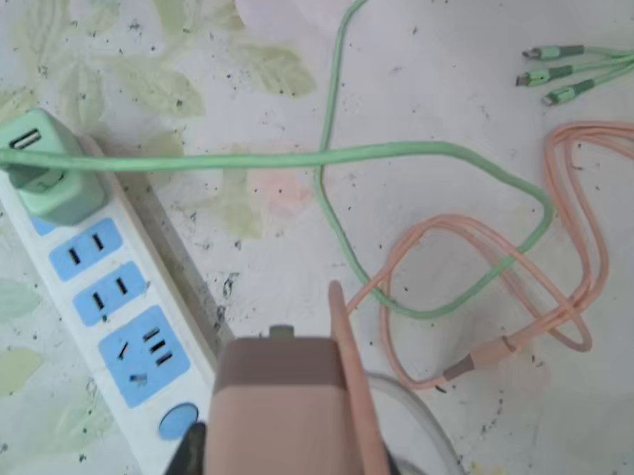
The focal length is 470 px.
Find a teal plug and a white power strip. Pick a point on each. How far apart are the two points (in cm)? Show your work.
Teal plug: at (58, 194), depth ≈ 19.7 cm
White power strip: at (129, 323), depth ≈ 23.4 cm
Gap in the image plane ≈ 6.3 cm
Depth gap = 23.4 - 19.7 = 3.7 cm
Straight-line distance = √(gap in the image plane² + depth gap²) = √(6.3² + 3.7²) = 7.3 cm
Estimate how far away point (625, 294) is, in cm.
30.2
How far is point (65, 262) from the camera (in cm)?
23.5
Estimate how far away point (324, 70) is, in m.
0.30
